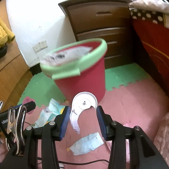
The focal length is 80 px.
How far apart, point to point, are the red bin at (82, 84) and the white plastic tape-dispenser shell at (82, 108)? Use a full sentence. -> Measured point to point, the red bin at (82, 84) and the white plastic tape-dispenser shell at (82, 108) are 0.120 metres apart.
Is the red bin at (82, 84) in excess of 0.2 metres from the lens? Answer yes or no. -> yes
What's the camera's distance to the brown drawer chest at (103, 30)? Use a full sentence. -> From the lens, the brown drawer chest at (103, 30) is about 0.386 metres away.
Camera-wise, the white plastic tape-dispenser shell at (82, 108) or the spot at (38, 129), which is closer? Use a full sentence. -> Of the white plastic tape-dispenser shell at (82, 108) and the spot at (38, 129), the lower depth value goes to the spot at (38, 129).
Report the depth value at the spot at (124, 58). Use a full sentence. -> From the lens, the spot at (124, 58) is about 0.521 metres away.
Estimate how far from the lens the spot at (54, 37) is. Use a full sentence. -> Relative to the camera, the spot at (54, 37) sits at a depth of 0.678 metres.
Depth reading at the spot at (28, 75)? Use a full sentence. -> The depth of the spot at (28, 75) is 0.825 metres.
Which one is less deep in the scene, the spot at (92, 63) or the spot at (84, 81)? Use a full sentence. -> The nearer to the camera, of the spot at (92, 63) and the spot at (84, 81), is the spot at (92, 63).
